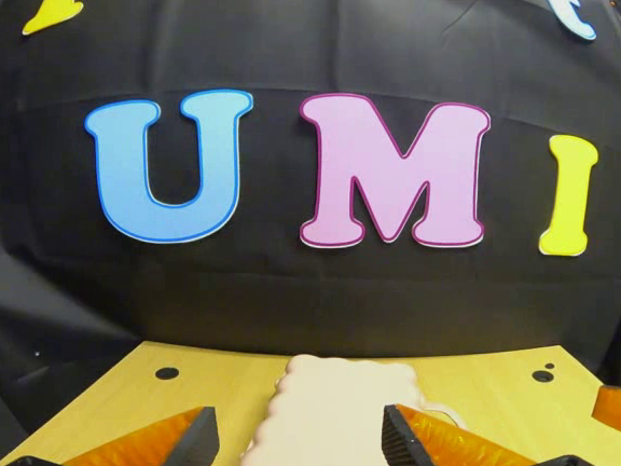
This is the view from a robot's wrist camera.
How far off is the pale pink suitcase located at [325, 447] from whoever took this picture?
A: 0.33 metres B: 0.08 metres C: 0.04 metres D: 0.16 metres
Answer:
A
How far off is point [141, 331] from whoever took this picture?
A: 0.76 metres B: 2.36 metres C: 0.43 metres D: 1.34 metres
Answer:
A
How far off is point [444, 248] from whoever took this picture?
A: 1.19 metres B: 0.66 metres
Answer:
B
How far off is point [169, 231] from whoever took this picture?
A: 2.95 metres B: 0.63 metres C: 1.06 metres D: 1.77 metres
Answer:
B
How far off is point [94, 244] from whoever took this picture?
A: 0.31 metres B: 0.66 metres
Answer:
B
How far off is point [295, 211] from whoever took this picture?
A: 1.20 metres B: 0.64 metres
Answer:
B
